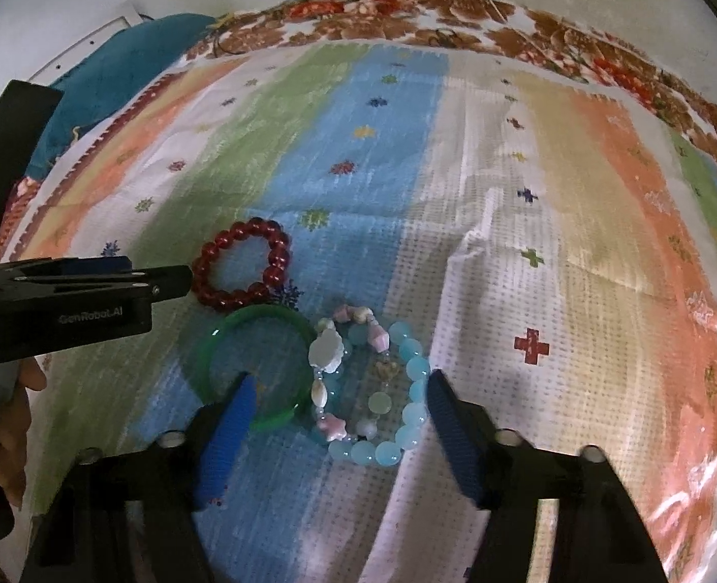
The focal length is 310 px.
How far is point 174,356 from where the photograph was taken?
0.540ft

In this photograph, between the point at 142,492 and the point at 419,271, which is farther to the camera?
the point at 419,271

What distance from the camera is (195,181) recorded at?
248 millimetres

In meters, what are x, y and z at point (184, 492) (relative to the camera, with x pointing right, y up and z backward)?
(-0.041, -0.047, -0.054)

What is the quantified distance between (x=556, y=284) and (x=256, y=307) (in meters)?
0.177

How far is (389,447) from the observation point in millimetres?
125

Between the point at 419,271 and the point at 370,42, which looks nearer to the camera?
the point at 419,271

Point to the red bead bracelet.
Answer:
(243,270)

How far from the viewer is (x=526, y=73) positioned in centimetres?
33.2

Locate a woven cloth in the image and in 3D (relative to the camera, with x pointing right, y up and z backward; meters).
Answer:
[524,284], at (0.095, 0.005, -0.161)

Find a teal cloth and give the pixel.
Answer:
(108, 71)

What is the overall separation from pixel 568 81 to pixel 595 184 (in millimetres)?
303

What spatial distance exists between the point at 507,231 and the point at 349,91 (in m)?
0.243

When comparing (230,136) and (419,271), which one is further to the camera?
(230,136)

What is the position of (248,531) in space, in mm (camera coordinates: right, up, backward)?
(-53, -117, -113)

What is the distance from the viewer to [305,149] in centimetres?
24.9

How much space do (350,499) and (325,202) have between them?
183mm

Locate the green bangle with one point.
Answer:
[211, 346]

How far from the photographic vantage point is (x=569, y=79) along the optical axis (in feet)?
1.102

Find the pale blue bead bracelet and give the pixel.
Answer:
(414, 392)

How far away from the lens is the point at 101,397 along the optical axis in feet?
0.479

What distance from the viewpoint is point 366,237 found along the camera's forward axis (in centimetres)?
19.0

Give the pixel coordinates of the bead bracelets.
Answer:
(372, 381)
